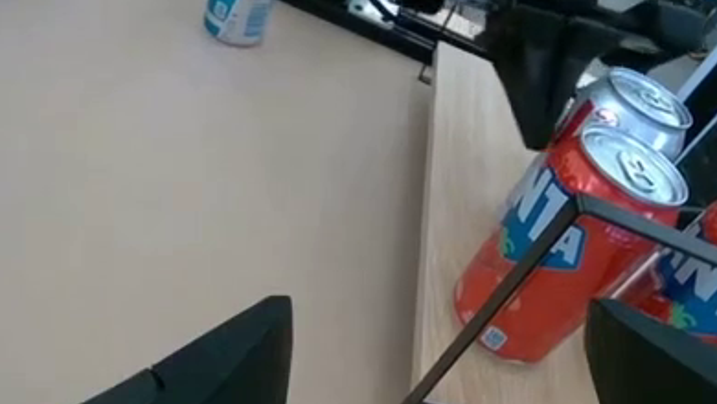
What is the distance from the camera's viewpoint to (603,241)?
0.821ft

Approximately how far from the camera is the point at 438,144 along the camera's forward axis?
46.5cm

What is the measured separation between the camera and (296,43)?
0.61 meters

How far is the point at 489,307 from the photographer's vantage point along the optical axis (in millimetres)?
248

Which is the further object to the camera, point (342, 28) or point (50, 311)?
point (342, 28)

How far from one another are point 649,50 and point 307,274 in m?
0.26

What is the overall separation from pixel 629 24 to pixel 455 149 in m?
0.16

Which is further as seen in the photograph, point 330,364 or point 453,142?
point 453,142

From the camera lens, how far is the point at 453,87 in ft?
1.79

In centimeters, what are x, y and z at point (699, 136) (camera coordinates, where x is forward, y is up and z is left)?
(207.7, 23.3, -121.7)

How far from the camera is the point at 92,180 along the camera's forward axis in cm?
37.9

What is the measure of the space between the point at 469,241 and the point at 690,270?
13.6cm

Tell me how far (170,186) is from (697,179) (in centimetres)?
223.4

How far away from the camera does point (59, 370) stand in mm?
285

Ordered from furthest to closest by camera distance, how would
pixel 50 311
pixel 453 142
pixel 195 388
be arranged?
pixel 453 142 → pixel 50 311 → pixel 195 388

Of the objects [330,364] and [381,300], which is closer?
[330,364]

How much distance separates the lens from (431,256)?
0.36m

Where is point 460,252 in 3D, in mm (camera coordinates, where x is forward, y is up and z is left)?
(377, -32, -65)

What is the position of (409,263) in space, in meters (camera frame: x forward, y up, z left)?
(0.431, -0.045, -0.037)

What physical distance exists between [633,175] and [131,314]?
10.16 inches

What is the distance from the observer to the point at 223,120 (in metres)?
0.47

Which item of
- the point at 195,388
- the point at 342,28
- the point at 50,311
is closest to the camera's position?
the point at 195,388

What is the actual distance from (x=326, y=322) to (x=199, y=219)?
0.346ft
